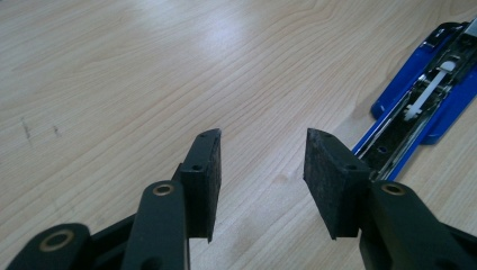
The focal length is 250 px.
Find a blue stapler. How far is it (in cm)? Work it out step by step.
Pixel: (430, 92)
Edge pixels: (396, 76), (451, 122)
Apparent size = √((451 - 396)² + (122 - 76)²) = 72 px
Physical size ≈ 5.0 cm
Distance = focal length × physical size / apparent size = 250 × 5.0 / 72 = 17.4 cm
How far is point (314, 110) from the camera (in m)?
0.198
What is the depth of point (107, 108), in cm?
21.8
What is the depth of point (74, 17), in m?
0.308
